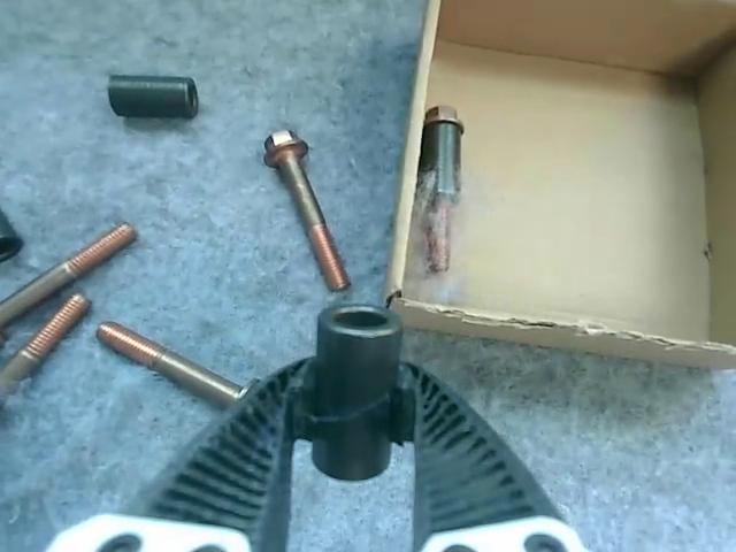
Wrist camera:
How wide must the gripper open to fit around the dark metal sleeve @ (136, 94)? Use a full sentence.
The span of the dark metal sleeve @ (136, 94) from edge to edge is 1.7 cm.

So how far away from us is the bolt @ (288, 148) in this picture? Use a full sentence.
The bolt @ (288, 148) sits 22.8 cm from the camera.

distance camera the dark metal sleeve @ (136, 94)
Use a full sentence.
Along the camera's viewing axis, the dark metal sleeve @ (136, 94) is 23.0 cm out.

